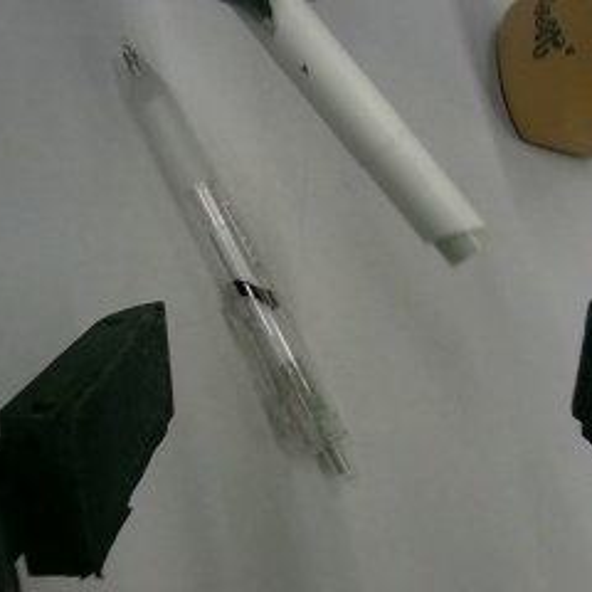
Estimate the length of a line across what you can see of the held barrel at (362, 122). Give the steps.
Real span: about 1.2 cm
Endpoints: (342, 140), (387, 102)
Span in the image = sqrt((387 - 342)^2 + (140 - 102)^2) = 59 px
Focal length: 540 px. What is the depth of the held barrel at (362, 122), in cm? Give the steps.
Distance = focal length * real span / span in the image = 540 * 1.2 / 59 = 11.0 cm
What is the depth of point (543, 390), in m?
0.20
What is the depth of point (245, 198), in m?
0.17
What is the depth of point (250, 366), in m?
0.16
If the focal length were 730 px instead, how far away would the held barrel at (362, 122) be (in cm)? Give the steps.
Distance = focal length * real span / span in the image = 730 * 1.2 / 59 = 14.8 cm
